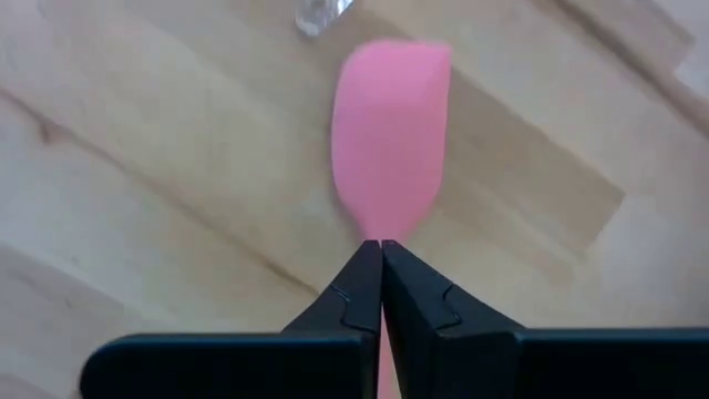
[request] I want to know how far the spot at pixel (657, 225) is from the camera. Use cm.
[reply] 13.7 cm
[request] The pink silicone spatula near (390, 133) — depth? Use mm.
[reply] 124 mm
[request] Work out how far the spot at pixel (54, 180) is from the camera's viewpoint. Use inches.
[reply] 4.7 in
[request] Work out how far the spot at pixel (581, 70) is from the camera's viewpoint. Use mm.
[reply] 126 mm
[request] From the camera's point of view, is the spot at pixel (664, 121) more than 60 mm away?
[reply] yes
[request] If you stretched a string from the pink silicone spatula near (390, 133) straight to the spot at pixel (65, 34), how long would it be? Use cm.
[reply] 10.8 cm
